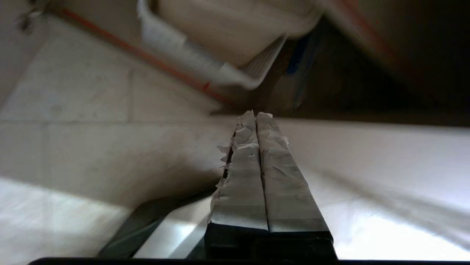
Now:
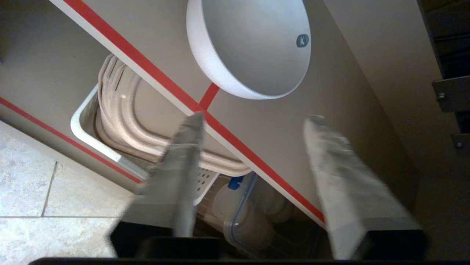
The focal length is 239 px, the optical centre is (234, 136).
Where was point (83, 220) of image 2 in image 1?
[161, 125]
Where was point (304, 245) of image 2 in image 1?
hidden
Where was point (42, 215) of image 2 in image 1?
[129, 121]
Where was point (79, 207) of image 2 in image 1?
[156, 114]
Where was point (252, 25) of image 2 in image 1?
out of view
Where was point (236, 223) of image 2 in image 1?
[298, 105]
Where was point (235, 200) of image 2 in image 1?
[294, 84]
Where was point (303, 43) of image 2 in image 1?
out of view
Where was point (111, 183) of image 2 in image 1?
[179, 85]
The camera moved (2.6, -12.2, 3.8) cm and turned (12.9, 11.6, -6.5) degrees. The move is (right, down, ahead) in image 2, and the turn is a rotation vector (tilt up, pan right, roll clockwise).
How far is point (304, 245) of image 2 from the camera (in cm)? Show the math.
In image 1: hidden, so can't triangulate
Depth ≈ 58.9 cm
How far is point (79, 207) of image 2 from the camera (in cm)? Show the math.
In image 1: (156, 114)
Lens distortion: small
Without the rotation = (156, 114) rotated by (-12.9, -11.6, 6.5) degrees = (98, 156)
Disparity in y = 156 − 207 = -51 px
Pixels from centre = 156 − 136 = 20 px
Depth = (focal length × move down − pixels from centre × move ahead) / disparity = (239 × (-12.2) − 20 × 3.8) / (-51) = (-2915.8 − 76) / (-51) = -2991.8 / (-51) = 58.7 cm
